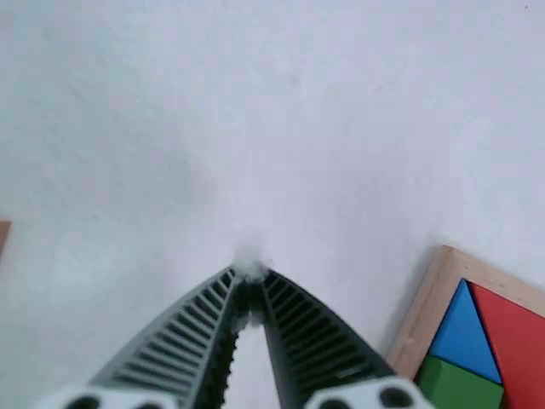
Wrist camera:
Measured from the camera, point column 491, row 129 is 6.6 inches away.
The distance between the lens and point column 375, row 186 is 6.5 inches.
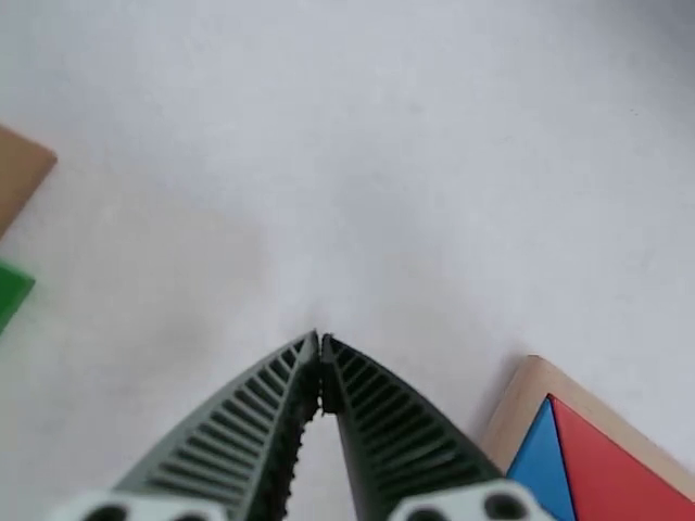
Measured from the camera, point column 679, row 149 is 9.0 inches away.
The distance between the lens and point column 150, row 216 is 6.3 inches.
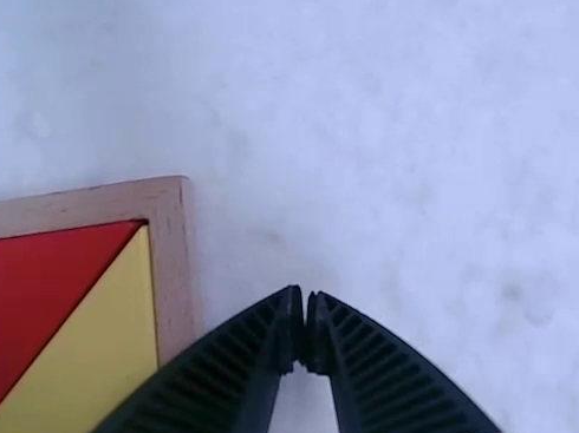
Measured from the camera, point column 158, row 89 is 6.0 inches away.
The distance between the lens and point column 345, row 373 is 3.9 inches.
